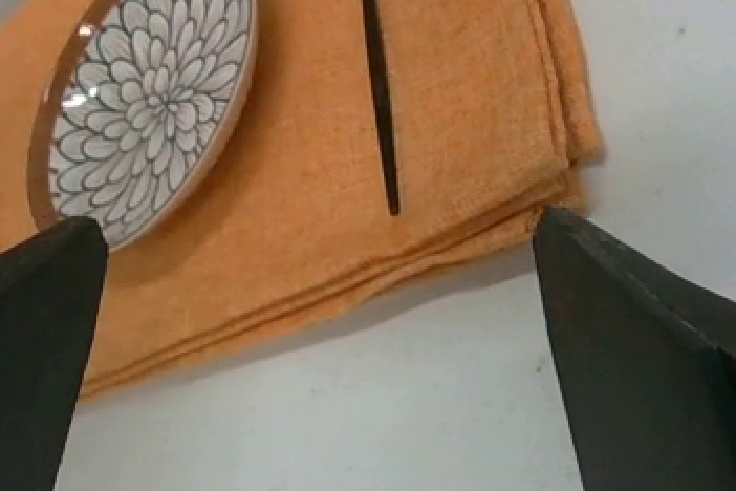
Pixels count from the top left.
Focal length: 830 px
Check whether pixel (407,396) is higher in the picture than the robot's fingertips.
no
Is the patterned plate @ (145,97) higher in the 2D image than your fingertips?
yes
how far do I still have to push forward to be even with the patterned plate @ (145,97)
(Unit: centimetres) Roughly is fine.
26 centimetres
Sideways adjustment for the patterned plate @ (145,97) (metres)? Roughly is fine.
0.12 metres left
